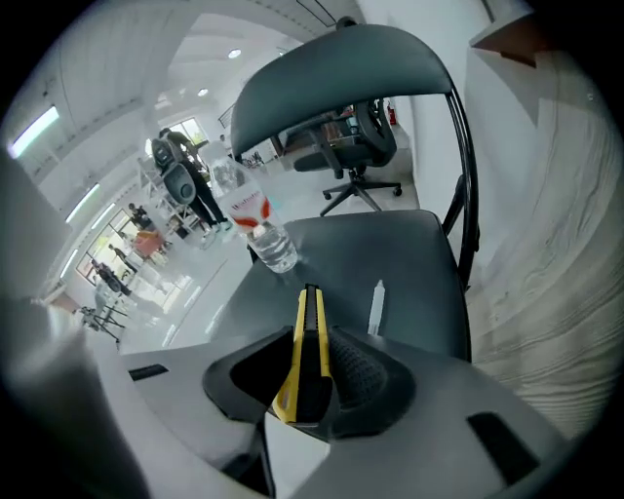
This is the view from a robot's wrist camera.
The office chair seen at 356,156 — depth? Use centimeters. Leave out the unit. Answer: 66
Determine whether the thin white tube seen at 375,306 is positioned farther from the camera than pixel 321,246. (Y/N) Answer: N
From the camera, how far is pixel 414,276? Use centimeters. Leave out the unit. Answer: 18
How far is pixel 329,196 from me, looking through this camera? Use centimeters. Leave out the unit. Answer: 125
